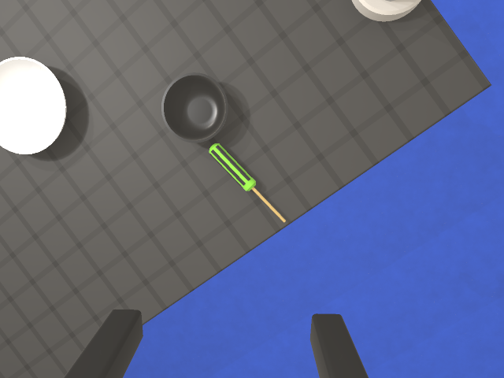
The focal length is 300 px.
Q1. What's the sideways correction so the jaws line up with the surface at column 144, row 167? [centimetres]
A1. Around 14.0 cm left.

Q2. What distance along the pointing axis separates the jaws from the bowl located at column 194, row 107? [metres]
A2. 0.297 m more.

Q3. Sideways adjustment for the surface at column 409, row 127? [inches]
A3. Around 8.1 in right.

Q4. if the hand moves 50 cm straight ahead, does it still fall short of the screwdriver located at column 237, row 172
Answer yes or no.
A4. No

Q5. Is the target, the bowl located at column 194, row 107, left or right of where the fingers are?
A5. Left for the bowl located at column 194, row 107.

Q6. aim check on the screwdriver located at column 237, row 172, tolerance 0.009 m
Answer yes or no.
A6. No

